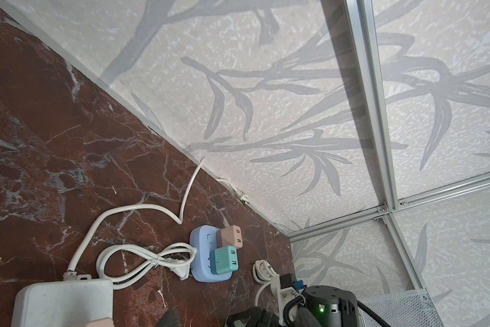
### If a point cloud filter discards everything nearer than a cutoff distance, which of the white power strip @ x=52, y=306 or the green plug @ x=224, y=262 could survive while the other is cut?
the green plug

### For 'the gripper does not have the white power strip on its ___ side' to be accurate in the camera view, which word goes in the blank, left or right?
right

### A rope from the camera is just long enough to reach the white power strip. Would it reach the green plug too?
no

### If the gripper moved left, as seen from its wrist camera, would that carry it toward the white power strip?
yes

